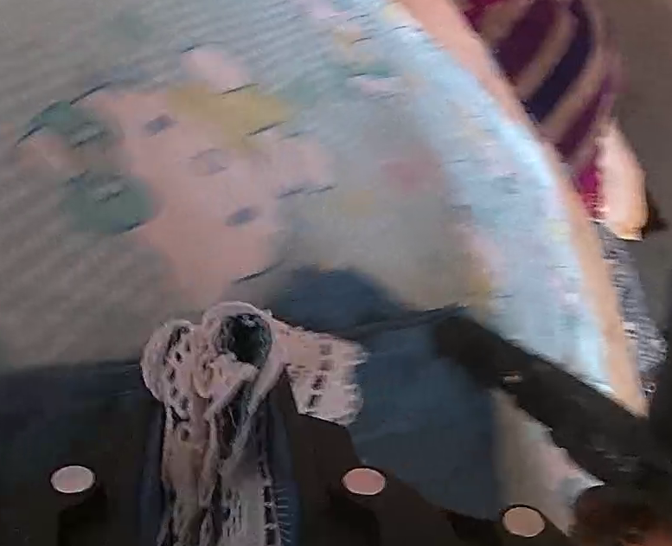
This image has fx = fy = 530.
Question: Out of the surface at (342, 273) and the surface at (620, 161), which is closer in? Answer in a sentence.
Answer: It's the surface at (342, 273).

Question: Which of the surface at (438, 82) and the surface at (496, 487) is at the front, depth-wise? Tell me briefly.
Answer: Should be the surface at (496, 487).

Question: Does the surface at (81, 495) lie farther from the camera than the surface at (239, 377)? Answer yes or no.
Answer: no

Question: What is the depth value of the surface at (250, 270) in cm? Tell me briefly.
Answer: 17.1 cm, roughly.

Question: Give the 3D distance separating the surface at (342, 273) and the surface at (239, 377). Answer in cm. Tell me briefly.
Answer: 10.4 cm or so.

